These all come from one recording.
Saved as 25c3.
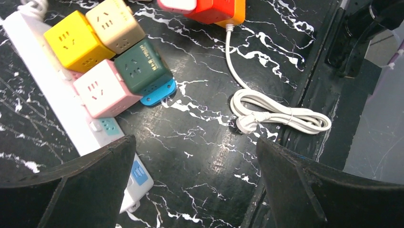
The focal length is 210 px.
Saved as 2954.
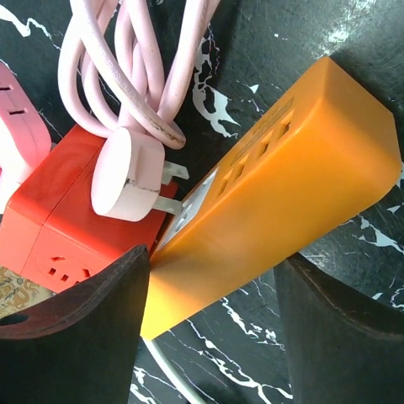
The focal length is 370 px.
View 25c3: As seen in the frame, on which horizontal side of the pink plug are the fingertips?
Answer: Right
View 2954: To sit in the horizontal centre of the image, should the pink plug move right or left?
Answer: Right
